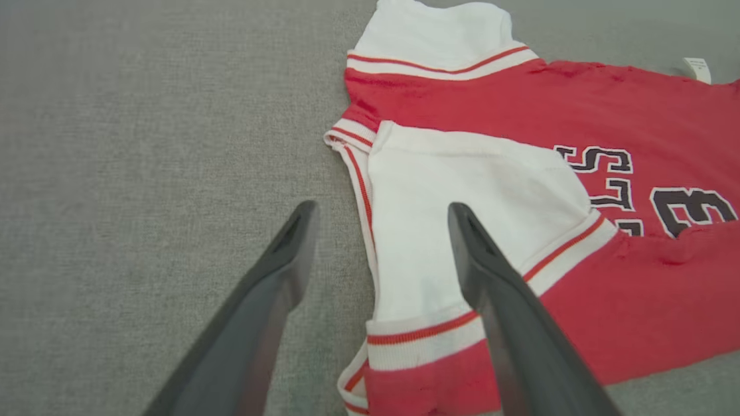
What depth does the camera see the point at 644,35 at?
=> 349 millimeters
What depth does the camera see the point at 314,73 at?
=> 229 millimeters
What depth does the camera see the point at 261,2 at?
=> 264 millimeters
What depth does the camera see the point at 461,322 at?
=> 140 millimeters
